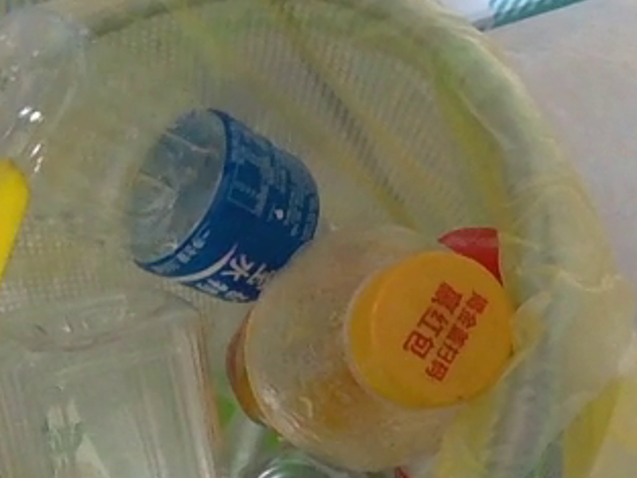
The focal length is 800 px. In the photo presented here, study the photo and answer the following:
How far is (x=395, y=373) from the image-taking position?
0.165 meters

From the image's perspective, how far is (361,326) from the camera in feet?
0.553

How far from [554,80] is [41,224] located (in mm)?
362

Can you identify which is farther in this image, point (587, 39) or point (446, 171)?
point (587, 39)

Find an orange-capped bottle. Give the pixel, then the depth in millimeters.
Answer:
(422,328), 164 millimeters

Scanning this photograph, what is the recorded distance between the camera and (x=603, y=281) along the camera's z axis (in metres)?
0.157

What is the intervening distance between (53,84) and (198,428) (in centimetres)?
13.9

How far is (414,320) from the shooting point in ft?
0.540

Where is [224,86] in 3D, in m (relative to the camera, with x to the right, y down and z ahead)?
(-0.034, -0.056, 0.302)

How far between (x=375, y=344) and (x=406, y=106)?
0.112 m

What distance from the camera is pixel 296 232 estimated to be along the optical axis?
0.974 feet

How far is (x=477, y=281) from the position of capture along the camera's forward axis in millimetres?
163

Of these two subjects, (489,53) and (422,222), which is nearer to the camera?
(489,53)

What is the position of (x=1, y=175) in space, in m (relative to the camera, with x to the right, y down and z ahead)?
(-0.077, -0.015, 0.206)

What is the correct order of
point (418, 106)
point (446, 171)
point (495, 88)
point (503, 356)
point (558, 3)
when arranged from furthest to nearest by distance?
point (558, 3)
point (446, 171)
point (418, 106)
point (495, 88)
point (503, 356)

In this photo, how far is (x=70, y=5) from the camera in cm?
29.4

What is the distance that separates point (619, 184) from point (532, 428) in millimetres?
370

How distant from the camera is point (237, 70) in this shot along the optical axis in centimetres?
29.4
